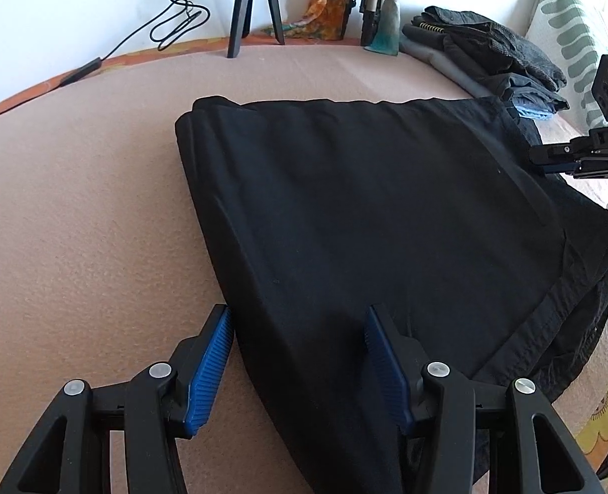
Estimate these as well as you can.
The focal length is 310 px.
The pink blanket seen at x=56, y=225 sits 15.4 centimetres from the camera.
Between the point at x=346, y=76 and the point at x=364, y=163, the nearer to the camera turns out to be the point at x=364, y=163.
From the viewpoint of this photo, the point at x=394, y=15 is 35.9 centimetres away.
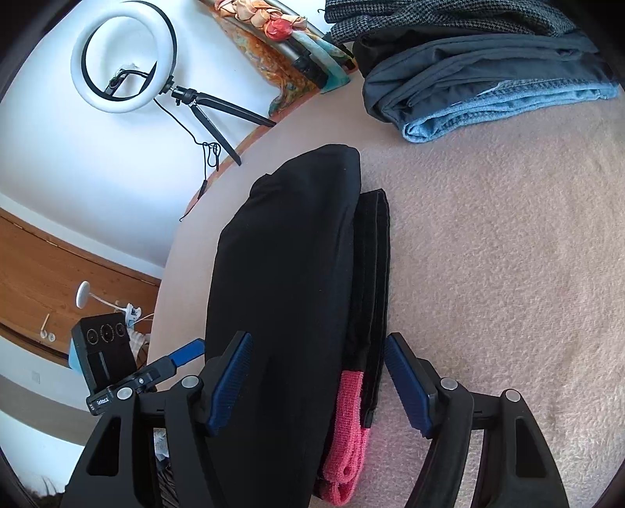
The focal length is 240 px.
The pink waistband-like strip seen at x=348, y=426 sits 10.1 centimetres from the camera.
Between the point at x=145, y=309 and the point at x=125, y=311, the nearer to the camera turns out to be the point at x=125, y=311.
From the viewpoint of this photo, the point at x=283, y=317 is 13.6 centimetres away.
